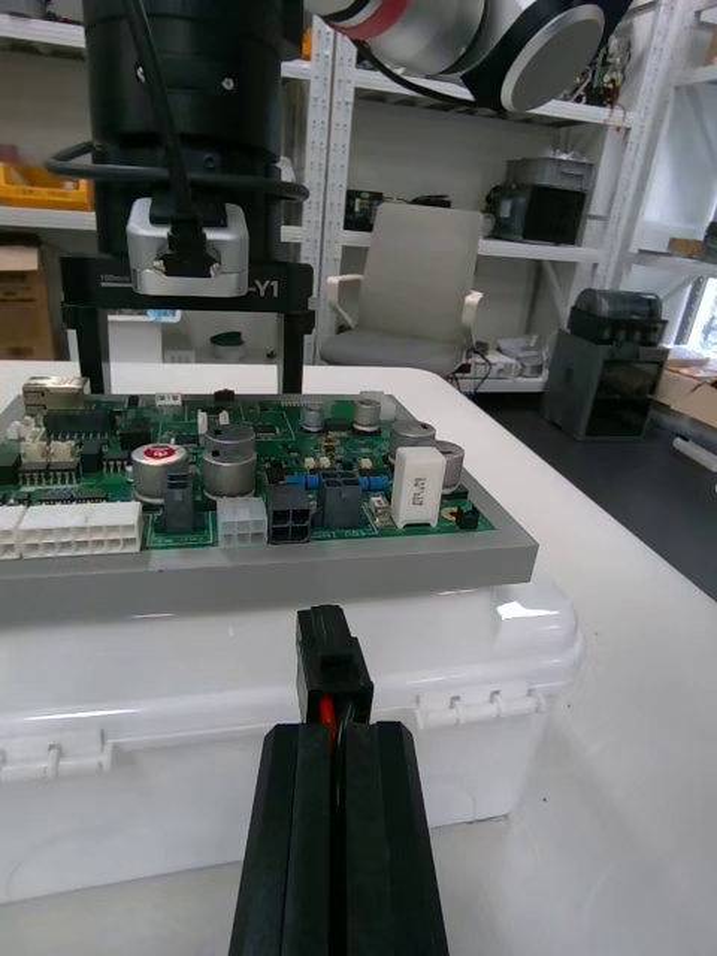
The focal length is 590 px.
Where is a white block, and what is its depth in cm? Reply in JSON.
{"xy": [418, 480], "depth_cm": 18.3}
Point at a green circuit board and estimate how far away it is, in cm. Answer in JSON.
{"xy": [283, 450], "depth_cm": 24.2}
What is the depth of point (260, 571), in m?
0.165
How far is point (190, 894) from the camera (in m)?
0.217
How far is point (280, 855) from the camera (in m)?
0.082
